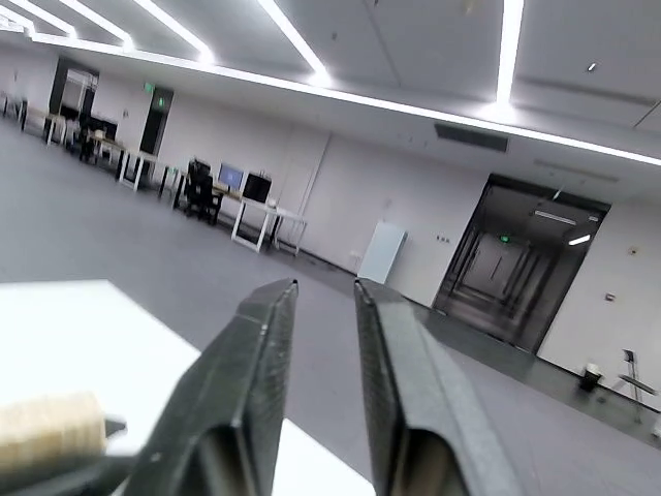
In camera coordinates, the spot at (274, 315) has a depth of eight centimetres.
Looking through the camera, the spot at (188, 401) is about six centimetres away.
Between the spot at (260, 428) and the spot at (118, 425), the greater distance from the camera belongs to the spot at (118, 425).
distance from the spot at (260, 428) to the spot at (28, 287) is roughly seventy-five centimetres
